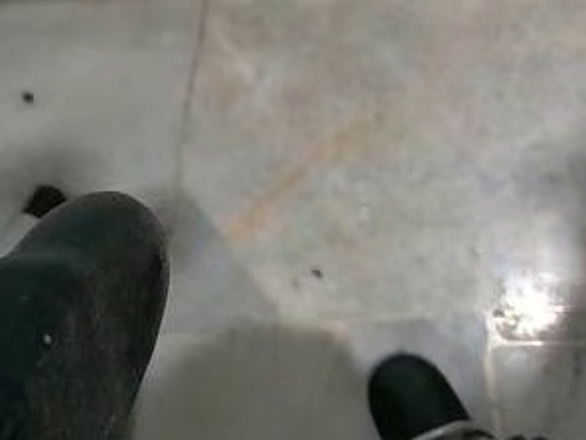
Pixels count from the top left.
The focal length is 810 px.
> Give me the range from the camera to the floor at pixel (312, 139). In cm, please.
Roughly 67.1 centimetres.
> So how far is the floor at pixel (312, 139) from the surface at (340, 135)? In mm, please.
That's roughly 23 millimetres.
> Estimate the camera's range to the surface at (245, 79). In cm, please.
About 67.8 centimetres from the camera.
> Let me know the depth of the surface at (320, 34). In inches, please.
26.5 inches, roughly.
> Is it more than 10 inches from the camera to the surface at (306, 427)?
yes
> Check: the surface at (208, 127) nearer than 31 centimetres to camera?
no
